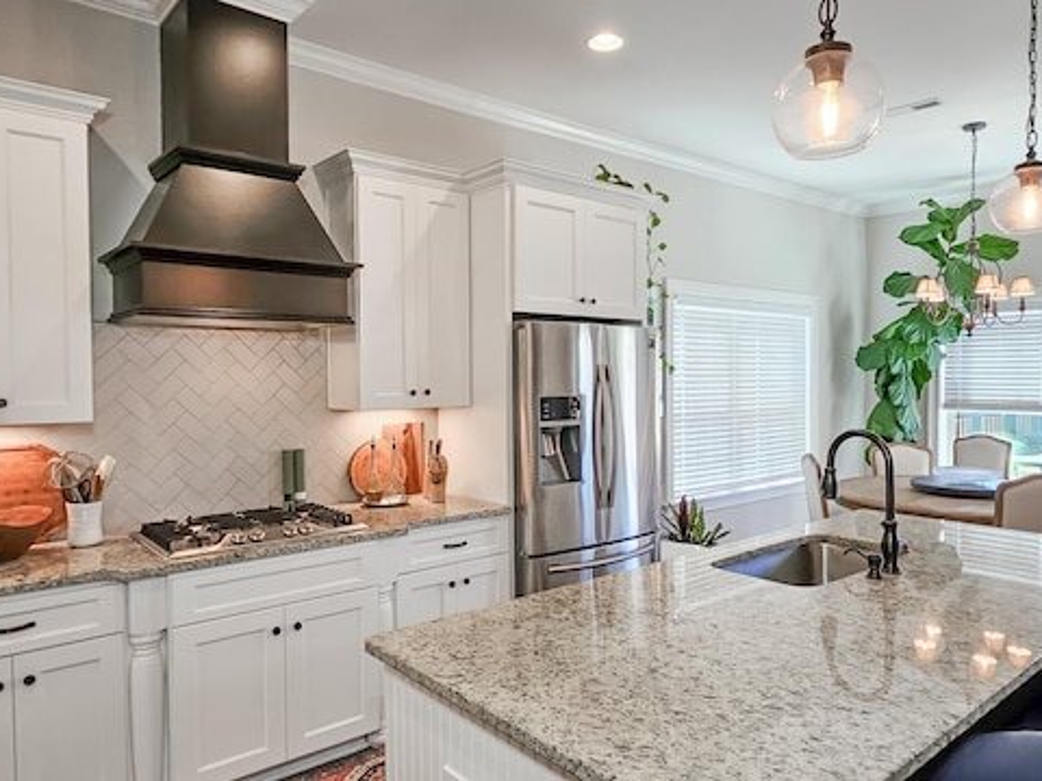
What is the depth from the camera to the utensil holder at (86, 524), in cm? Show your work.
Edges: (84, 502), (84, 547)
Physical size across the view ≈ 16.1 cm
Size in the image = 547 - 502 = 45 px
Focal length ≈ 760 px
Distance = focal length · physical size / size in the image = 760 · 16.1 / 45 = 271.9 cm
